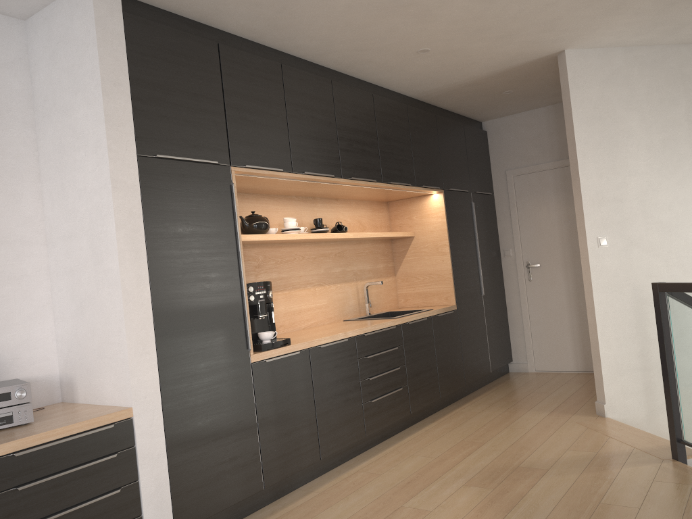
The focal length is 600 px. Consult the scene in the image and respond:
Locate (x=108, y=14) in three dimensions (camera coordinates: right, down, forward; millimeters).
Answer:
(-1098, -1132, 2770)

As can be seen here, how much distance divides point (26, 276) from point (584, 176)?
3675 millimetres

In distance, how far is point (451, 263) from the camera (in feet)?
17.8

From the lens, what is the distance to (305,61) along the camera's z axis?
404 cm

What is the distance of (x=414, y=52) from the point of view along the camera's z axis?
4.12 meters

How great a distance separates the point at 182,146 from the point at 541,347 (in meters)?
4.50

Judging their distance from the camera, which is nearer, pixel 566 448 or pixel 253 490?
pixel 253 490

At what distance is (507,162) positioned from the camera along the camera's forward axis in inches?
249

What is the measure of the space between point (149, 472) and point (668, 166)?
13.5ft

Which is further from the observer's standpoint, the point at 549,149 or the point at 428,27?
the point at 549,149

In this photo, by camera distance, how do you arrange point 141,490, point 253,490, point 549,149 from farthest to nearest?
1. point 549,149
2. point 253,490
3. point 141,490

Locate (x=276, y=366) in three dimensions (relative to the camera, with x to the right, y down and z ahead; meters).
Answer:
(-0.40, 0.62, 3.45)

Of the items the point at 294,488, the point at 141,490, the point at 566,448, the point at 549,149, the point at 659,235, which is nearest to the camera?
the point at 141,490

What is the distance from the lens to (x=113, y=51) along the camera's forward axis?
2.77 meters

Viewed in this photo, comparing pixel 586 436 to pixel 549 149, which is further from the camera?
pixel 549 149

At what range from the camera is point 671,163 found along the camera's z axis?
4501mm

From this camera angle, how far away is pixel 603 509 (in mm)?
2842

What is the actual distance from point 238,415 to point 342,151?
1966 millimetres

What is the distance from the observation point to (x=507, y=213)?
635 centimetres

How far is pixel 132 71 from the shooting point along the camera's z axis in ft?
9.34

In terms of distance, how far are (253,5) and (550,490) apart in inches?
118

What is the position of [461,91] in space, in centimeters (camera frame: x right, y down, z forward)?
(101, -146, 520)

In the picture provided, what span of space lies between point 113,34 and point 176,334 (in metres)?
1.44
